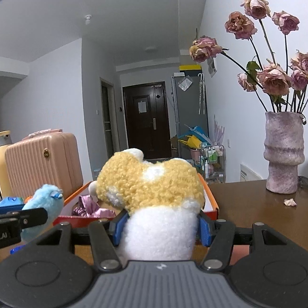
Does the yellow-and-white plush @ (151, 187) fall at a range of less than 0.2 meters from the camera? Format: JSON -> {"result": true}
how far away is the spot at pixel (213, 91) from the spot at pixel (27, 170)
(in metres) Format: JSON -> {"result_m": 2.33}
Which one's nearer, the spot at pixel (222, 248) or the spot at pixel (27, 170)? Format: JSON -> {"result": "spot at pixel (222, 248)"}
